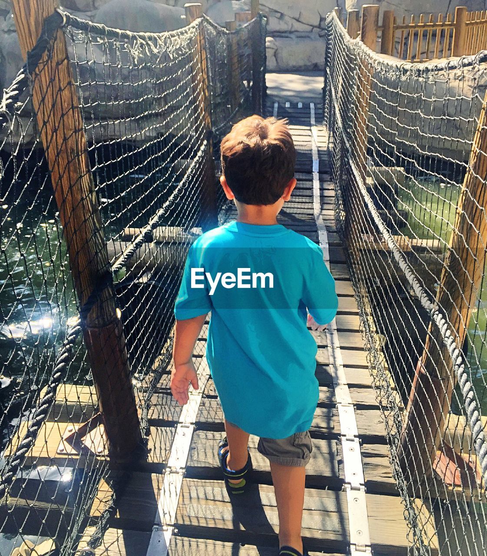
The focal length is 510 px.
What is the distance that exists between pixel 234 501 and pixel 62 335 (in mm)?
4410

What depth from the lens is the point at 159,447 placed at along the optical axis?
2508 millimetres

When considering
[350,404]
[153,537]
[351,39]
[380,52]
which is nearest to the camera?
[153,537]

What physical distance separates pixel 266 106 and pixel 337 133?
15.4 feet

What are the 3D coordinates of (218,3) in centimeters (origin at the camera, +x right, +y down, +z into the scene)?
(-79, -860, 1586)

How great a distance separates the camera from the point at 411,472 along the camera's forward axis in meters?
2.31

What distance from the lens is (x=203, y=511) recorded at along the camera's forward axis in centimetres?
221

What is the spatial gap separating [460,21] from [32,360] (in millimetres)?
10045

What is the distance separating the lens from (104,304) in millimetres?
2053

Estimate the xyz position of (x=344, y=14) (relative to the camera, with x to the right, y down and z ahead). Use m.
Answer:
(3.22, -8.39, 16.17)

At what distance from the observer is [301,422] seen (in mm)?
1748

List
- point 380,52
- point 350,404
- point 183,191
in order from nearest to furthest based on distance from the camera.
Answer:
point 350,404, point 183,191, point 380,52

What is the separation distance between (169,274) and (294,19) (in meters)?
14.5

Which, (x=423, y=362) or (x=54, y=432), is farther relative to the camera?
(x=54, y=432)

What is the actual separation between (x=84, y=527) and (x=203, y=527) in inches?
24.2

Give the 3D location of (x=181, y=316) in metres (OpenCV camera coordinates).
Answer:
(-0.20, 0.13, 1.68)

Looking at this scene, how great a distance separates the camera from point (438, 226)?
8.70 metres

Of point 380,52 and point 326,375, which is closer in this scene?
point 326,375

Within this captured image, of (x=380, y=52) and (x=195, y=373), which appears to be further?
(x=380, y=52)

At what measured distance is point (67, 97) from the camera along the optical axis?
1.71 metres

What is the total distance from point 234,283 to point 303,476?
31.4 inches

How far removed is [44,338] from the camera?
236 inches

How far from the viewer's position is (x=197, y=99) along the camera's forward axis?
4.07 meters
